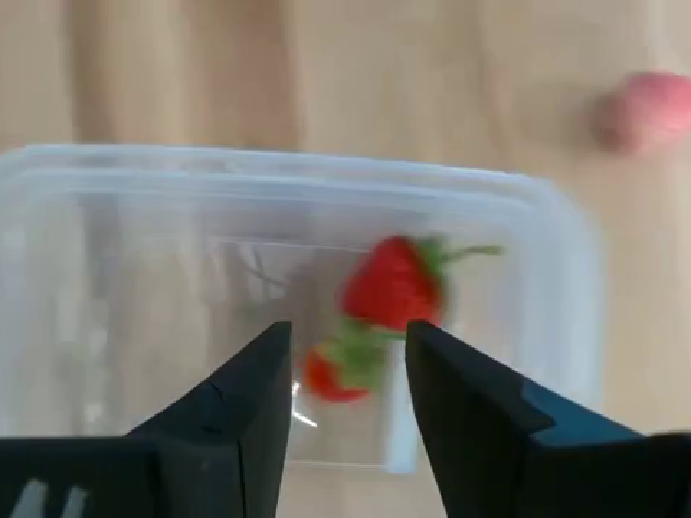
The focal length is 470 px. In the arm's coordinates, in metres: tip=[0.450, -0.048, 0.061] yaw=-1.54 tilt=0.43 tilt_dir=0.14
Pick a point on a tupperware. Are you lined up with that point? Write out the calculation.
Tupperware: pixel (101, 274)
Where the gripper would land: (348, 329)
Offset right in the image ≈ -0.090 m
Offset up in the image ≈ 0.019 m
Image right, in the arm's axes = (cos(yaw), sin(yaw)) = (cos(-1.54), sin(-1.54)) = (0.031, -1.000)
Image up, in the arm's axes = (-sin(yaw), cos(yaw)) = (1.000, 0.031)
Move = offset right × image right + offset up × image up = -0.090 × (0.031, -1.000) + 0.019 × (1.000, 0.031) = (0.016, 0.091) m
Target = tip + move = (0.450, -0.048) + (0.016, 0.091) = (0.466, 0.043) m
Length of the move = √(0.016² + 0.091²) = 0.092 m
Lined up (within 0.02 m)? 0.092 ≥ 0.02, so no
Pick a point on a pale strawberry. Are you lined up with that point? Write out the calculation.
Pale strawberry: pixel (655, 107)
Where the gripper would land: (348, 329)
Offset right in the image ≈ 0.101 m
Offset up in the image ≈ 0.073 m
Image right, in the arm's axes = (cos(yaw), sin(yaw)) = (cos(-1.54), sin(-1.54)) = (0.031, -1.000)
Image up, in the arm's axes = (-sin(yaw), cos(yaw)) = (1.000, 0.031)
Move = offset right × image right + offset up × image up = 0.101 × (0.031, -1.000) + 0.073 × (1.000, 0.031) = (0.076, -0.099) m
Target = tip + move = (0.450, -0.048) + (0.076, -0.099) = (0.526, -0.147) m
Length of the move = √(0.076² + (-0.099)²) = 0.125 m
Lined up (within 0.02 m)? 0.125 ≥ 0.02, so no
